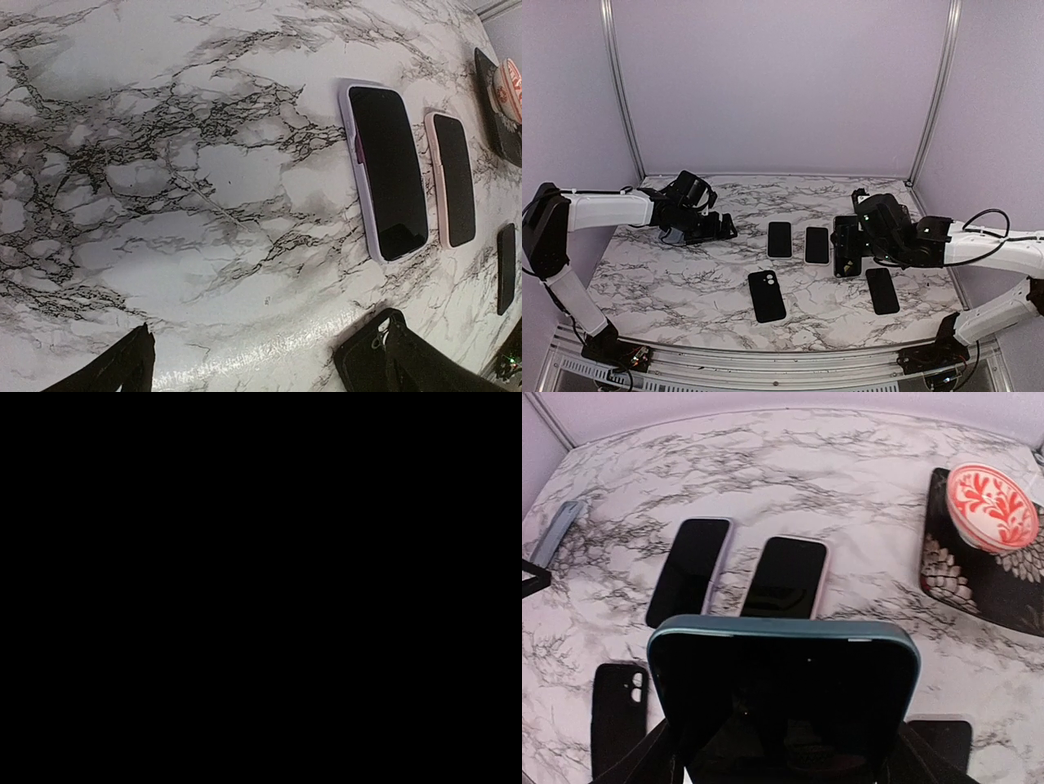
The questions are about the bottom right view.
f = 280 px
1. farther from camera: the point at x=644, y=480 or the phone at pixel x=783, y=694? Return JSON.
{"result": "point at x=644, y=480"}
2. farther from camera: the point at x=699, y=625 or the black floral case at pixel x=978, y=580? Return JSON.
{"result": "black floral case at pixel x=978, y=580"}
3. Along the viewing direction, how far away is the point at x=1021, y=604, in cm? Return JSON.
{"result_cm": 22.5}
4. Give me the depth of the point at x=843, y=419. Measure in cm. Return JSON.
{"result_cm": 41.1}
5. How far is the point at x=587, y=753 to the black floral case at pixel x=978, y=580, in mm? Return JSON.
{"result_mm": 491}
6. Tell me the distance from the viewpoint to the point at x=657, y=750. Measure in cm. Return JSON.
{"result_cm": 6.8}
